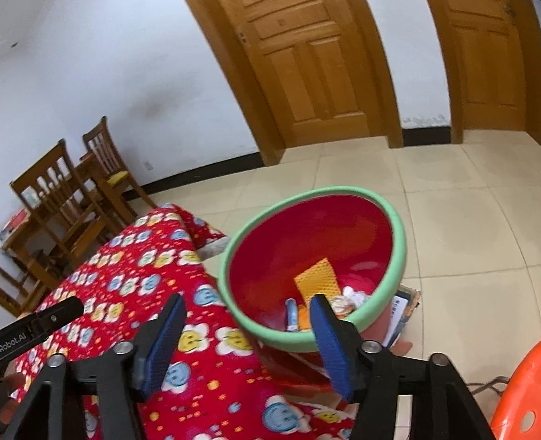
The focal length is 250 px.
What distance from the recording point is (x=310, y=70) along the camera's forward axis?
1.430 metres

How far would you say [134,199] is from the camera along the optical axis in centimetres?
238.8

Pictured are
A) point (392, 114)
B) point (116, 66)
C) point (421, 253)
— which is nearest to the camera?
point (421, 253)

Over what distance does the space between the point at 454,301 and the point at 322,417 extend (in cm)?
69.7

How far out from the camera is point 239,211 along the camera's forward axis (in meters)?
1.475

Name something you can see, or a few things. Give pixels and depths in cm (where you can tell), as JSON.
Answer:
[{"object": "printed sheet", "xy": [402, 313], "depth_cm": 42.2}, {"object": "orange perforated stool", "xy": [533, 397]}, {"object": "trash bin", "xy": [396, 236], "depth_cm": 24.8}]

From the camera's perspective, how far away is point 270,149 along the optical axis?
170.7 centimetres

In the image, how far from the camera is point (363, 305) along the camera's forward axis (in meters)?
0.219

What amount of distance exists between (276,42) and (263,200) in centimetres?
107.9

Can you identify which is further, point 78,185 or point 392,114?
point 392,114

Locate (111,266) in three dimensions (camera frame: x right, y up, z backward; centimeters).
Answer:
(-30.3, -8.6, -40.2)

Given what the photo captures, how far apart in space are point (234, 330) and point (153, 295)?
0.138m

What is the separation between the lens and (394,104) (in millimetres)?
1222

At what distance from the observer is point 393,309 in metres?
0.430

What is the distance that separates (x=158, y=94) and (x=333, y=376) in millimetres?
1985

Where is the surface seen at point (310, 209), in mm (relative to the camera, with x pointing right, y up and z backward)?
(65, 18, -404)

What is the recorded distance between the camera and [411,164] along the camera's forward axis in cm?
122.9

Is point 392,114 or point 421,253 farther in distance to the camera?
point 392,114
